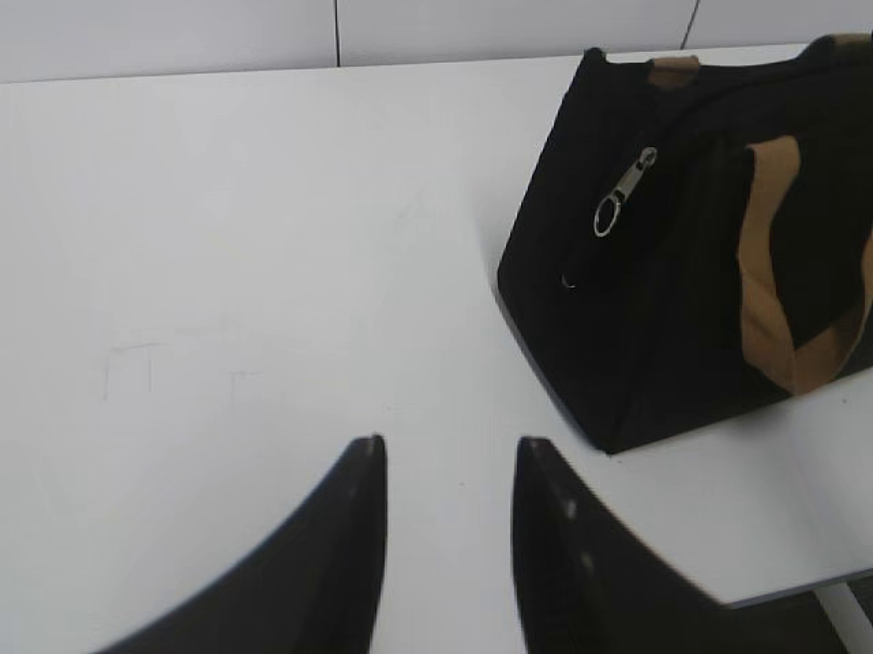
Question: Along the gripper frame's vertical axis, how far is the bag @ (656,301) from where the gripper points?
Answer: 3.8 centimetres down.

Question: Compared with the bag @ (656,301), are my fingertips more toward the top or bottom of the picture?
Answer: Bottom.

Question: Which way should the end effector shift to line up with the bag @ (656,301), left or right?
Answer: Right.

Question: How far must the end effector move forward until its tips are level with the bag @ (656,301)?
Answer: 20.4 centimetres.

